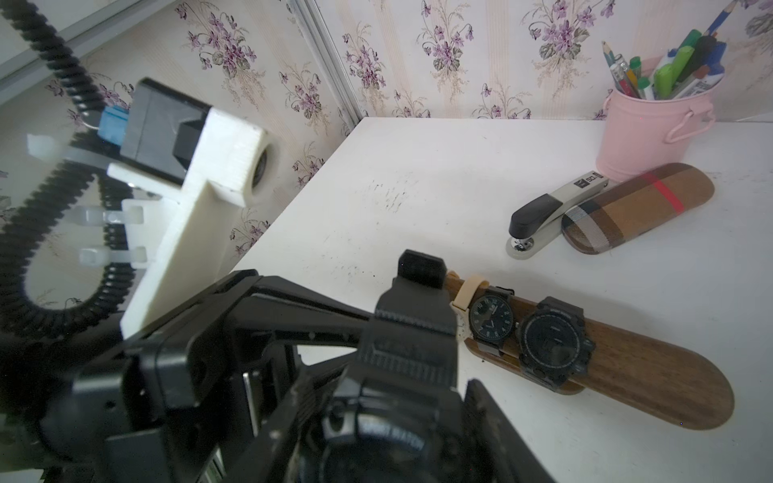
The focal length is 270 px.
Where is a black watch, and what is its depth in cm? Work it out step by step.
Position in the image: (557, 347)
Edge pixels: (539, 383), (569, 304)
Span in pixels = √((569 - 539)² + (383 - 304)²) = 85 px
Real span ≈ 6.5 cm
Depth = focal length · real span / span in pixels = 270 · 6.5 / 85 = 20.6 cm
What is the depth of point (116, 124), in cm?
9.9
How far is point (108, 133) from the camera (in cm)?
9.9
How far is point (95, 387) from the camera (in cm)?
7.6
